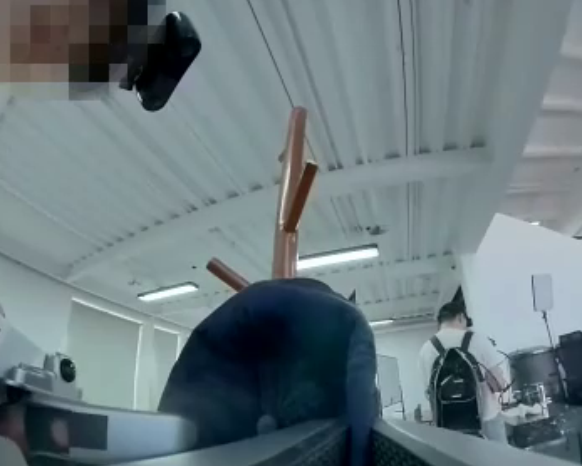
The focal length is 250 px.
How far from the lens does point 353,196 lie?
2.51 metres

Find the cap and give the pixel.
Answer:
[270, 366]

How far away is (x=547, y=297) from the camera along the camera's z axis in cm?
174.2

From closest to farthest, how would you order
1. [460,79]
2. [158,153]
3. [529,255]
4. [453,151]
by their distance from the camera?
1. [460,79]
2. [453,151]
3. [158,153]
4. [529,255]

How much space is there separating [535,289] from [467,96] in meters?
2.07

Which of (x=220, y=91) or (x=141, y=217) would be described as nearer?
(x=220, y=91)

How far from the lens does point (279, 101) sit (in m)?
1.78

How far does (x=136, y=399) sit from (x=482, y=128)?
692.3 cm

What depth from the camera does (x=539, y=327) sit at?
2003mm

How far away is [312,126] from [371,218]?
128.6cm

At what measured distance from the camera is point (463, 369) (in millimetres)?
910

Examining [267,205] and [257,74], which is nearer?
[257,74]

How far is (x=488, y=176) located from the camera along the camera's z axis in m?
1.83

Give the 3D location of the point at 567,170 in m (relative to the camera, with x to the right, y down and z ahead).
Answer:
(6.681, -2.177, 4.156)

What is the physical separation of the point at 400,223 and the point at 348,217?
2.111 ft

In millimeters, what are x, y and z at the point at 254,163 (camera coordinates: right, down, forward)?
(-320, -595, 2265)

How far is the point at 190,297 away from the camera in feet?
15.96

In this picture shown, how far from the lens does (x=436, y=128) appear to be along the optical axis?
176.8cm
